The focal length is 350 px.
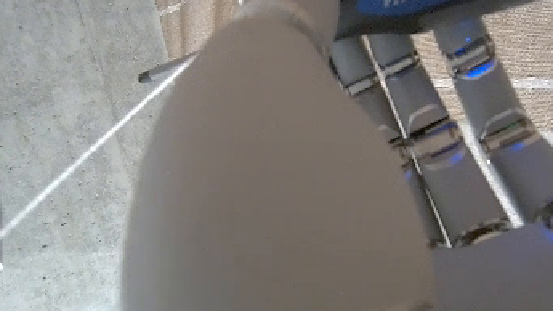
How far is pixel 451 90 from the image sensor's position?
447 millimetres

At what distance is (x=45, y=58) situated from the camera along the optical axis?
813 millimetres

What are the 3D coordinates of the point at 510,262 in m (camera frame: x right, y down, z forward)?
(0.040, 0.017, 0.056)

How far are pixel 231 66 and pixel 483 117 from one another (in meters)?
0.086

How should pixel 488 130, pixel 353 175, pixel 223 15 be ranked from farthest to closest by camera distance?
pixel 223 15 → pixel 488 130 → pixel 353 175

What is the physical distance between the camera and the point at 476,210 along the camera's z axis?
100 mm

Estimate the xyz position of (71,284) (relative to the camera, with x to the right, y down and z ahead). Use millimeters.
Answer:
(-472, 278, 878)

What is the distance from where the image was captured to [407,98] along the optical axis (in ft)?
0.391

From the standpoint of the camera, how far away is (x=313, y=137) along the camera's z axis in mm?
57

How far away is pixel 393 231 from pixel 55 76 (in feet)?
3.049

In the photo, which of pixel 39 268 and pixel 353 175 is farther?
pixel 39 268

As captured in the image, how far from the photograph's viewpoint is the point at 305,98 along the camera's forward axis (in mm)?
61

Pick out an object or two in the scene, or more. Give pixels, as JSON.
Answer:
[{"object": "thin string", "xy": [68, 170]}]

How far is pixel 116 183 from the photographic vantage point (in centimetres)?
92.0

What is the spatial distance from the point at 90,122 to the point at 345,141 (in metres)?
0.928

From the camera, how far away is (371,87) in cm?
12.4

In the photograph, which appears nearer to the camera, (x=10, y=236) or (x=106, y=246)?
(x=10, y=236)
